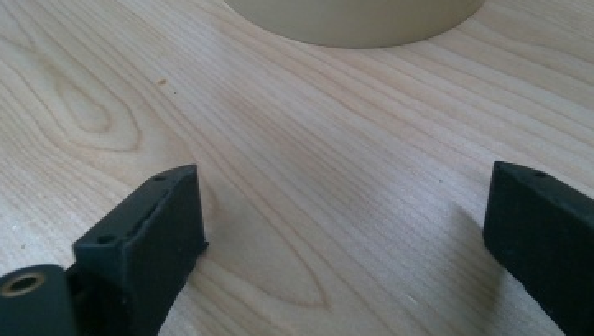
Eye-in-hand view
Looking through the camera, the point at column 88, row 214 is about 10.8 cm away.
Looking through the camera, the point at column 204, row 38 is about 13.9 cm away.
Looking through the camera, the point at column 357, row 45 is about 13.2 cm away.
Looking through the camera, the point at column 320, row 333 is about 9.1 cm away.
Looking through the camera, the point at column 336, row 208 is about 10.6 cm away.
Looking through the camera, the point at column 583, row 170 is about 10.7 cm away.
